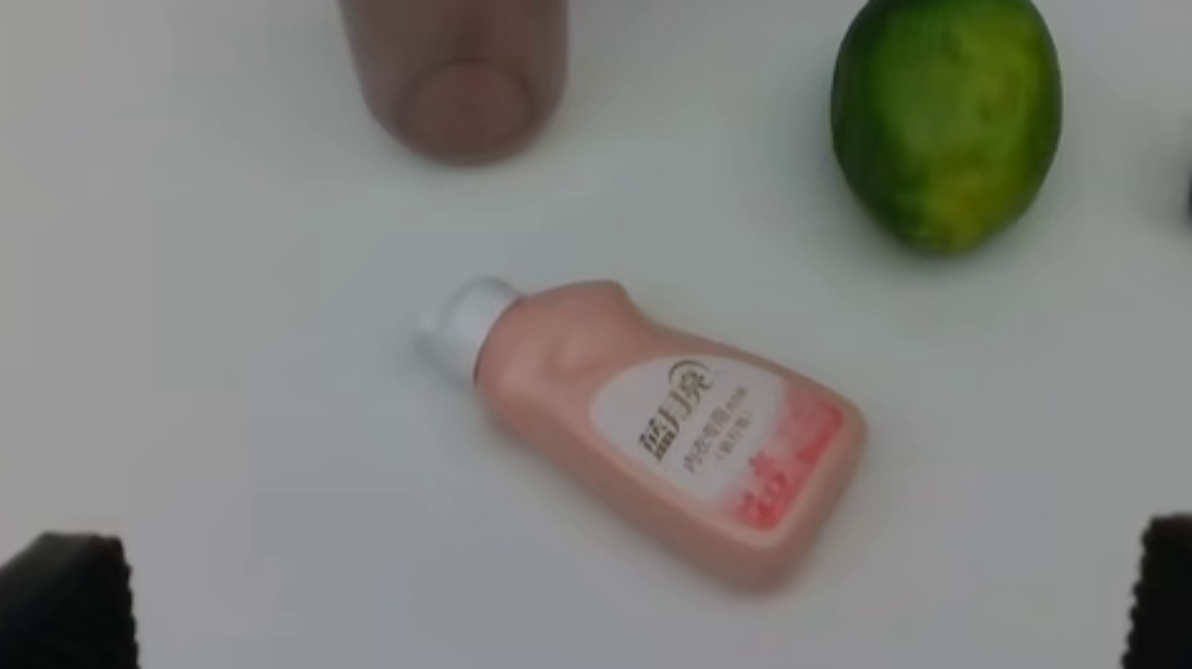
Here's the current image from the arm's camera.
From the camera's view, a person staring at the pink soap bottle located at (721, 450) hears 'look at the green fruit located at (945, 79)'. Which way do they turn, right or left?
Right
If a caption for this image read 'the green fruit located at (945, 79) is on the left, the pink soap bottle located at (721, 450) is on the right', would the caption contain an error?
Yes
